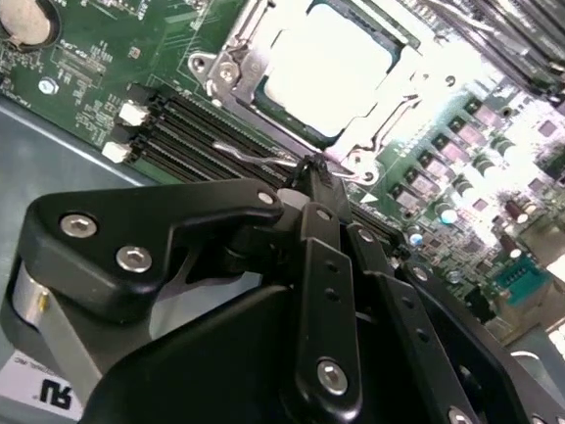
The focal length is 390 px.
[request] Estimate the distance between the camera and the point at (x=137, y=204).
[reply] 3.5 inches
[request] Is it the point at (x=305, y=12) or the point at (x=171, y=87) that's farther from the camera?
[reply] The point at (x=171, y=87)
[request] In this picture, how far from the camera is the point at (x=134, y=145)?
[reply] 6.9 inches
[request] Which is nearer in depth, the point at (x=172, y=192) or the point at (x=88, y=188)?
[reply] The point at (x=172, y=192)
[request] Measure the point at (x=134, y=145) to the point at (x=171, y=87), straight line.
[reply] 1.2 inches
